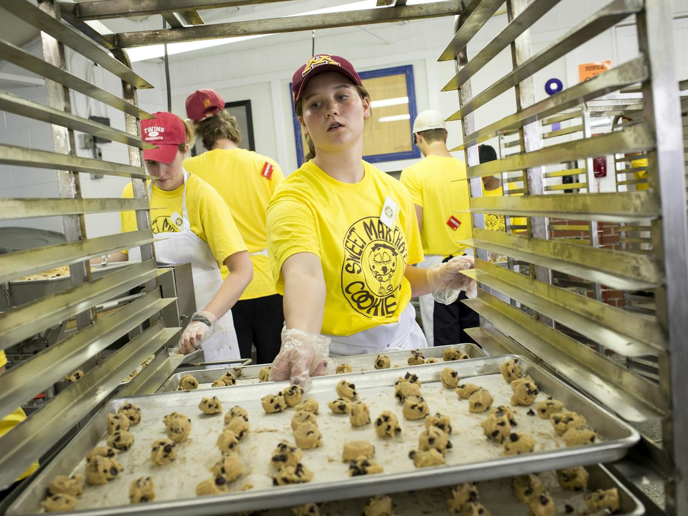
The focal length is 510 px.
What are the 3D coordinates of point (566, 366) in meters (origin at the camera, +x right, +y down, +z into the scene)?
(0.43, 0.21, 1.00)

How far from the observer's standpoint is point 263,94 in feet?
21.1

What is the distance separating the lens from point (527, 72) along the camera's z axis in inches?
40.7

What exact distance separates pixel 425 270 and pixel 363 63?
4.80m

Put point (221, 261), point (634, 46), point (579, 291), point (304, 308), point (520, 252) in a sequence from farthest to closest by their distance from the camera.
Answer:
1. point (634, 46)
2. point (579, 291)
3. point (221, 261)
4. point (304, 308)
5. point (520, 252)

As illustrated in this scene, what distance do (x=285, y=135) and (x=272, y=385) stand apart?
5575 mm

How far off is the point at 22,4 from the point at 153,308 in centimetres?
78

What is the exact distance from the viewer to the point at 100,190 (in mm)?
5617

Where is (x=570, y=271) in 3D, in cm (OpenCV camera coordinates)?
(38, 2, 86)

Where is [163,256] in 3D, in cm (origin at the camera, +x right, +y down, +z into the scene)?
(-81, -1, 231)

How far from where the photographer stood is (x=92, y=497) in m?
0.85

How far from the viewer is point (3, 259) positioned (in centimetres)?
77

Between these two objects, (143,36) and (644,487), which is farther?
(644,487)

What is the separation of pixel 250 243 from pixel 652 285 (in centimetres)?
252

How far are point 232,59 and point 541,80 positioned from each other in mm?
3766

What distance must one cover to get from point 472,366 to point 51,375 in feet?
2.92

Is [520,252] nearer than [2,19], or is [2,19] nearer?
[520,252]

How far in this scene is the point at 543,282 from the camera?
45.7 inches

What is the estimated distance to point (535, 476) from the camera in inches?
32.0

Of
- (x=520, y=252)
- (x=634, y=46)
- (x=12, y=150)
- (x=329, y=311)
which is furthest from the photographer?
(x=634, y=46)

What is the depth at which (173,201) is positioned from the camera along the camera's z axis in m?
2.39

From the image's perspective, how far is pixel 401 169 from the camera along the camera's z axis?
20.5ft

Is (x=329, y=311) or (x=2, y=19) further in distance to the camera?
(x=2, y=19)
